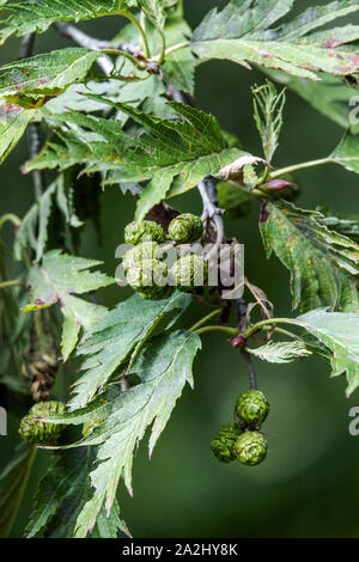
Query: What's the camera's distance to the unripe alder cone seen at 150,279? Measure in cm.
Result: Depth: 28.8 cm.
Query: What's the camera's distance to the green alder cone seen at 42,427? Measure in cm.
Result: Depth: 32.8 cm.
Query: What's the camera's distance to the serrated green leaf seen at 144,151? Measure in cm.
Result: Depth: 30.1 cm.
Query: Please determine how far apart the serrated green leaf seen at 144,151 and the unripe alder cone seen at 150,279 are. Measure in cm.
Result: Somewhere around 4.3 cm.
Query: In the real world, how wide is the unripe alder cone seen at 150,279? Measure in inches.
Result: That'd be about 0.6 in.
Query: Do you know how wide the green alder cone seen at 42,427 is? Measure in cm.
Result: Close to 1.3 cm.
